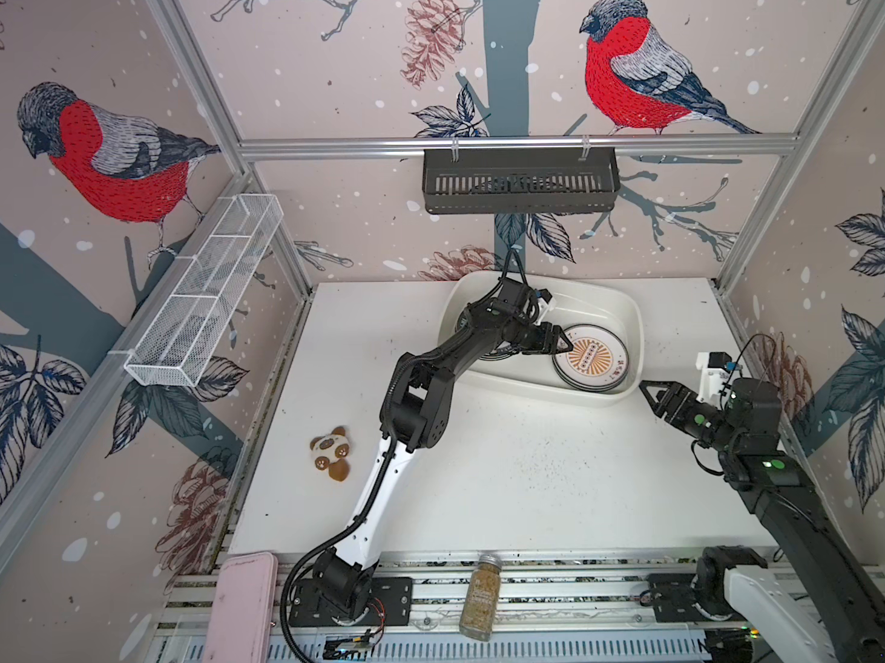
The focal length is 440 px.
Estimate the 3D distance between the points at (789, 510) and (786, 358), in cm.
59.9
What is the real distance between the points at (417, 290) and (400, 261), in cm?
9.5
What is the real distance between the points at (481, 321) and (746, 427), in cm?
44.8
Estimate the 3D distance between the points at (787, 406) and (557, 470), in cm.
57.5
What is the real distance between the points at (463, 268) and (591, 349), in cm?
42.6
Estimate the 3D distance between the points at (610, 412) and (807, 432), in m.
0.42
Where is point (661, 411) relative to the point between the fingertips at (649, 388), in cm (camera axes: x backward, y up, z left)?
8.4, -2.4, 1.1
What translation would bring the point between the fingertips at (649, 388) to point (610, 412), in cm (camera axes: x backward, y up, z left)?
-16.7, -7.9, 2.8
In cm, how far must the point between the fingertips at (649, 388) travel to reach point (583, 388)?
20.2
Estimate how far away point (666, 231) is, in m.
1.15
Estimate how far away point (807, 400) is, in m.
0.95
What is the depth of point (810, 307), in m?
0.92
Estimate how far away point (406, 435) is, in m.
0.67
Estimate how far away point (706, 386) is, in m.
0.72
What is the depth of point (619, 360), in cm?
104.3
